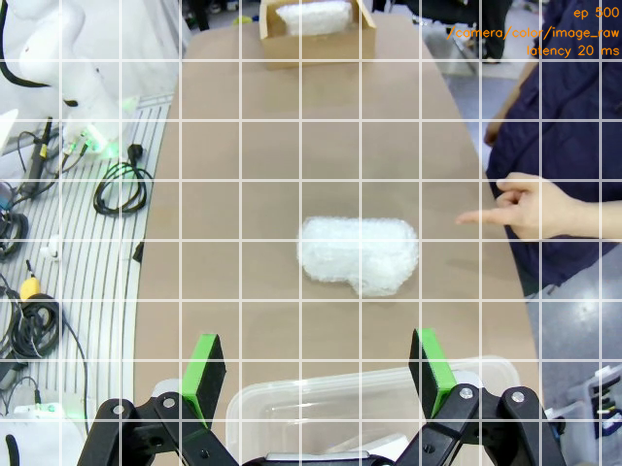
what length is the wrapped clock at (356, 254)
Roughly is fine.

16 cm

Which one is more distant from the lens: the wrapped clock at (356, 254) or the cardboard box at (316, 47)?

The cardboard box

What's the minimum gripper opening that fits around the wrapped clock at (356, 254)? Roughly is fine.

11 cm

